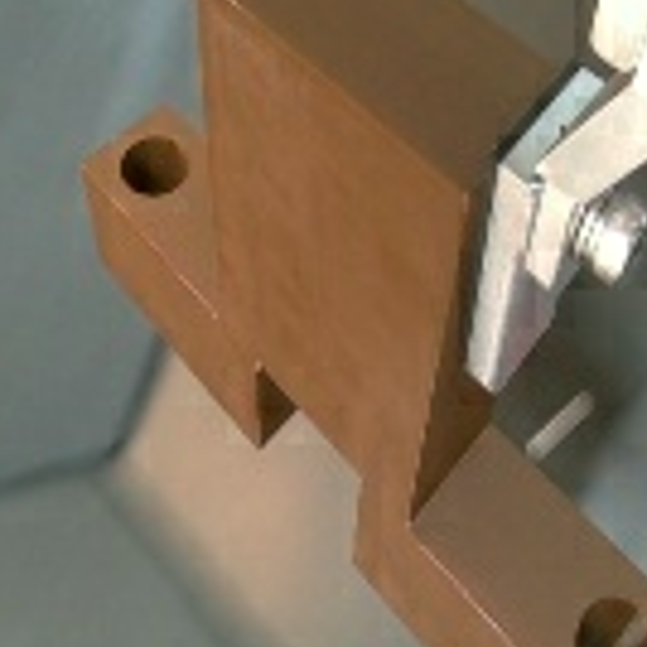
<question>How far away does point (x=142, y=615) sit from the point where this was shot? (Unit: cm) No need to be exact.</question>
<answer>49 cm</answer>
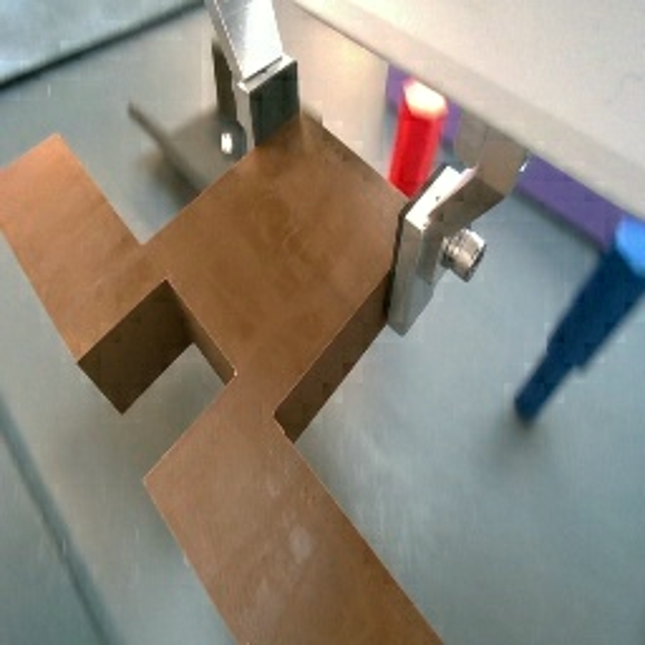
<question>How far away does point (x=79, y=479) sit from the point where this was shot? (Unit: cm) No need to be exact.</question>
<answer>20 cm</answer>
